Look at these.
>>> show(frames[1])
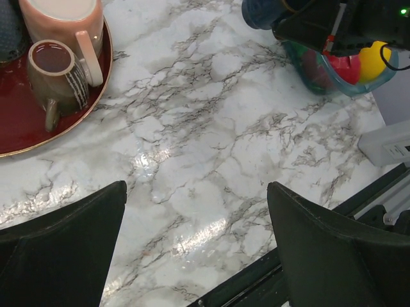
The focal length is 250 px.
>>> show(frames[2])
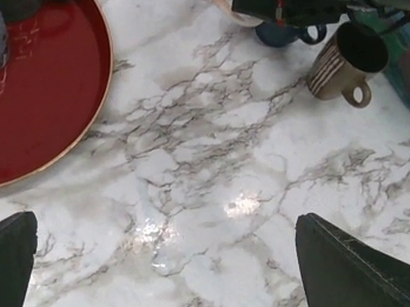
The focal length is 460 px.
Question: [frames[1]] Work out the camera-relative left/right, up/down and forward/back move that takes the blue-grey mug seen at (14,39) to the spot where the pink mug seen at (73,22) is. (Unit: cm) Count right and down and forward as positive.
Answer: (+8.2, -0.7, -2.3)

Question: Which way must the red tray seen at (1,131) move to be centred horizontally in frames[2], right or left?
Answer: right

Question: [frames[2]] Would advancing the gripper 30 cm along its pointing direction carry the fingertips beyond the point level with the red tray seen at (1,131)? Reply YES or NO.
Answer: YES.

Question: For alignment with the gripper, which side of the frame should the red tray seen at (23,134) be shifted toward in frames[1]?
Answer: right

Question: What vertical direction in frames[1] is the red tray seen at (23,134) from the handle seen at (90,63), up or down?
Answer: down

